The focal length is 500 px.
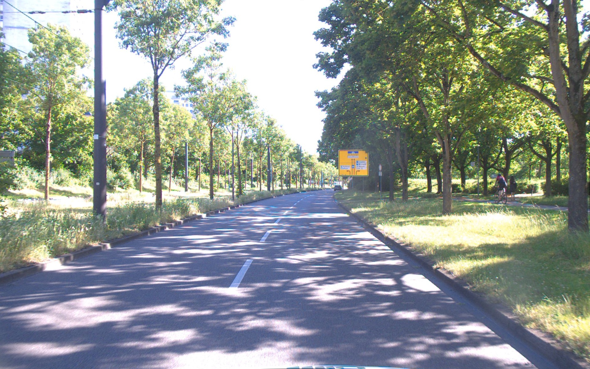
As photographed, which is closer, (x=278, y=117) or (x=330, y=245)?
(x=330, y=245)

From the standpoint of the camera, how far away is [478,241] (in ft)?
37.4

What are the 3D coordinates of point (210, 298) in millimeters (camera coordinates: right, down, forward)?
(-1187, 1476, 6582)

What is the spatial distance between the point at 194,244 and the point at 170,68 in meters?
7.48

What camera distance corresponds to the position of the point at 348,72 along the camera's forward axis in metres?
21.3

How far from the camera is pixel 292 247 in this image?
11802 mm

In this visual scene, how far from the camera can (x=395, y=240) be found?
40.0 ft

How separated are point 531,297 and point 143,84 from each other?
1665 inches

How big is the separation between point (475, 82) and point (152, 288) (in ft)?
48.3

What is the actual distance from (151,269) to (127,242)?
3.84 metres

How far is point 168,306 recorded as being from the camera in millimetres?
6192

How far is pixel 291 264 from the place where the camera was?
9309 millimetres

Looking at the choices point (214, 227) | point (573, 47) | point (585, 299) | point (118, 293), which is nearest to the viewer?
point (585, 299)

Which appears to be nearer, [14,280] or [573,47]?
[14,280]

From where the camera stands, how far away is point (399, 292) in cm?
706

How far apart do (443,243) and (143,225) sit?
8.19 meters

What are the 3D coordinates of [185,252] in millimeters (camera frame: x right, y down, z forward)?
(-2499, 1469, 10828)

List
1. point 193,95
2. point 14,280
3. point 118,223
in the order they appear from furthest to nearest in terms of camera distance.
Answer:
point 193,95
point 118,223
point 14,280

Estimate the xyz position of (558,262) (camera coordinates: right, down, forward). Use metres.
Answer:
(4.40, 1.30, 8.42)

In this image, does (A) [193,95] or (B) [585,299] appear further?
(A) [193,95]

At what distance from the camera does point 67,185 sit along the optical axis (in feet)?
171

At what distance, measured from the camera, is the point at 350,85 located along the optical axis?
2006cm

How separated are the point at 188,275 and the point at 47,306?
2362 mm
